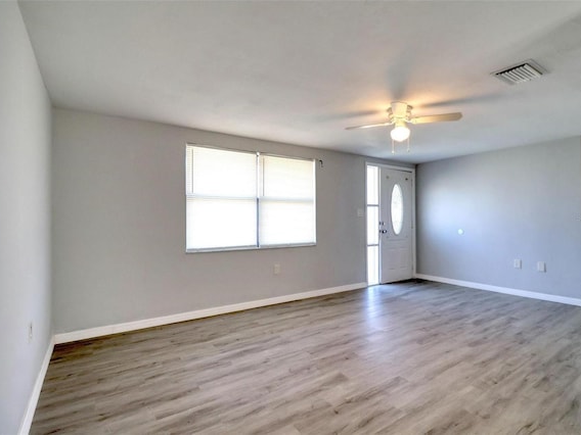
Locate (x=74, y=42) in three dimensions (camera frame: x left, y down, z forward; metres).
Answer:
(1.42, -1.15, 1.98)

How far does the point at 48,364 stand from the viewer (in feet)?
8.53

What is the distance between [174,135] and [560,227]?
5557 millimetres

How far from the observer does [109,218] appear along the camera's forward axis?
10.9 ft

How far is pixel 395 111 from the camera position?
3.00m

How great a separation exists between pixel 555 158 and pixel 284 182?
4.02m

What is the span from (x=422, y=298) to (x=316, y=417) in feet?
11.3

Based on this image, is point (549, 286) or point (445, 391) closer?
point (445, 391)

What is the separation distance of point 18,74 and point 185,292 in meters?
2.71

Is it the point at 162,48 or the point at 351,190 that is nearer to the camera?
the point at 162,48

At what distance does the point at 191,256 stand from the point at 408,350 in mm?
2635

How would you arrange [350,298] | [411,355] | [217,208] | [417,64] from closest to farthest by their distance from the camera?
[417,64], [411,355], [217,208], [350,298]

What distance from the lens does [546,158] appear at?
469 centimetres

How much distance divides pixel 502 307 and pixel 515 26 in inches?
149

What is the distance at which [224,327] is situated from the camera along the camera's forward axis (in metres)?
3.53

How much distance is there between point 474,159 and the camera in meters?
5.52

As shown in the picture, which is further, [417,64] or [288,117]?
[288,117]

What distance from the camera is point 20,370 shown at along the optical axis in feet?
5.62

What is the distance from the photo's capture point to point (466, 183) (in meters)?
5.63

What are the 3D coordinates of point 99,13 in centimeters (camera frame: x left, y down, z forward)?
(108, -116, 172)

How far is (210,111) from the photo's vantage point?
3.26 meters

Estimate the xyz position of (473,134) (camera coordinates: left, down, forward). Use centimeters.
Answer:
(-247, -113, 420)

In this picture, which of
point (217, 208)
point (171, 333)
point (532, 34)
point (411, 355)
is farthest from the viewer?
point (217, 208)
